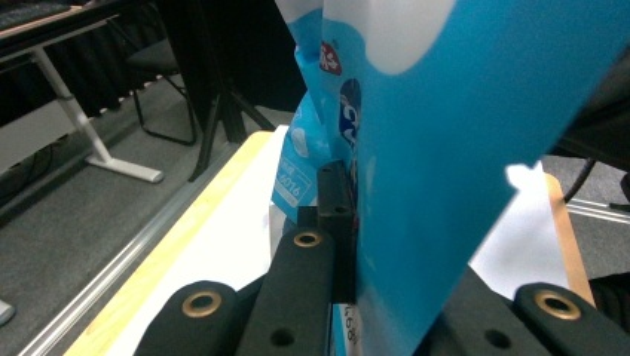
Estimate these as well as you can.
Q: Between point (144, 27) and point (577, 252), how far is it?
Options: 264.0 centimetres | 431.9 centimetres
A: 264.0 centimetres
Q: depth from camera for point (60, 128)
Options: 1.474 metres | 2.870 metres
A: 1.474 metres
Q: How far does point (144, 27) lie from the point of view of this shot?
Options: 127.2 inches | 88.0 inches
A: 88.0 inches
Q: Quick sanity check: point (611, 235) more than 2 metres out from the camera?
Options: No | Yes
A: No
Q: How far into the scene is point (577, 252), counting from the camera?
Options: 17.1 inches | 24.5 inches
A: 17.1 inches
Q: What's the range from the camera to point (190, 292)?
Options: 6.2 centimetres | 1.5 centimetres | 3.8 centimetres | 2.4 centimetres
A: 6.2 centimetres
